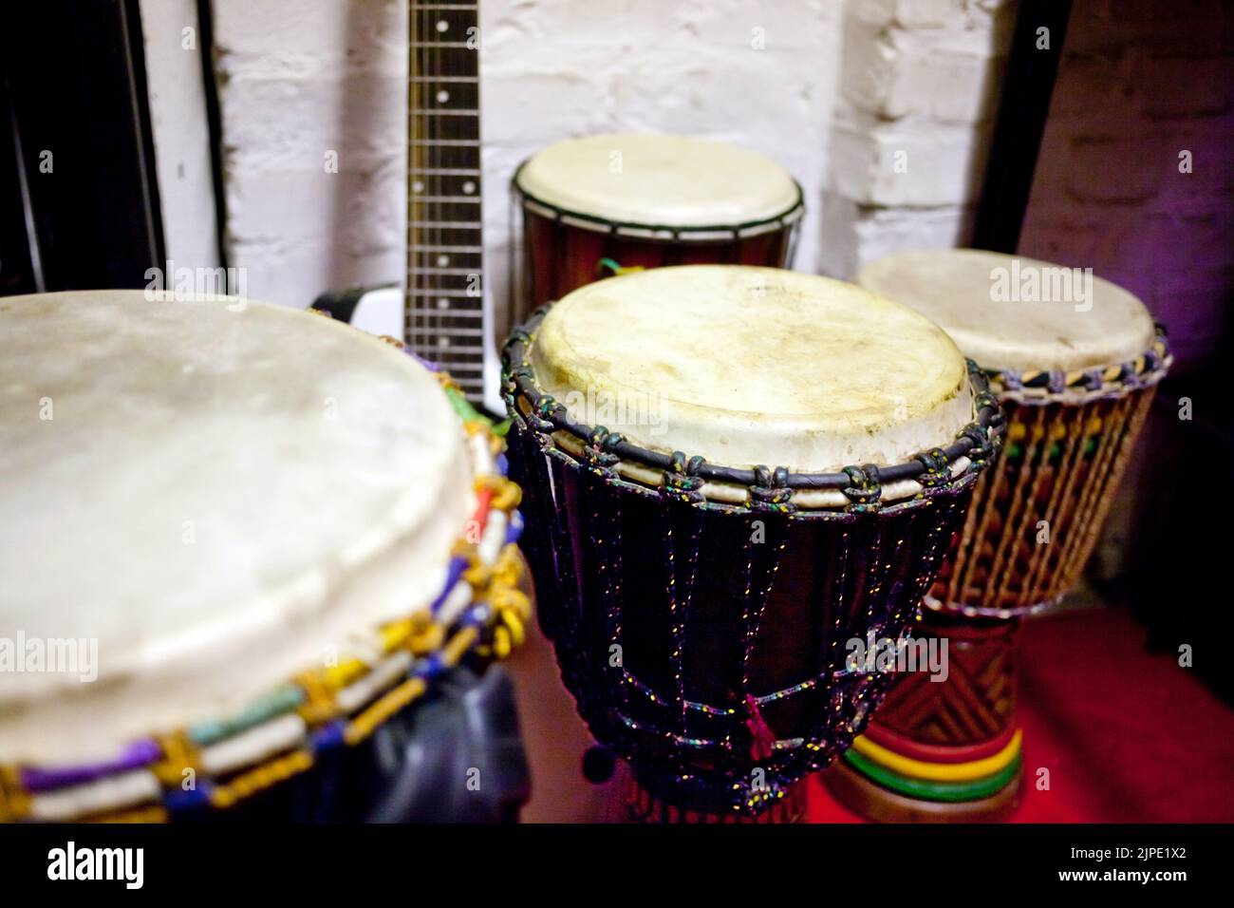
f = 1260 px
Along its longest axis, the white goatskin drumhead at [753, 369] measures 11.6 inches.
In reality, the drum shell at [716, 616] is 10.0 inches wide.
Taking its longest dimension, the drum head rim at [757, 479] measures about 11.6 inches.
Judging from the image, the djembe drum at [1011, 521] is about 19.5 inches long.
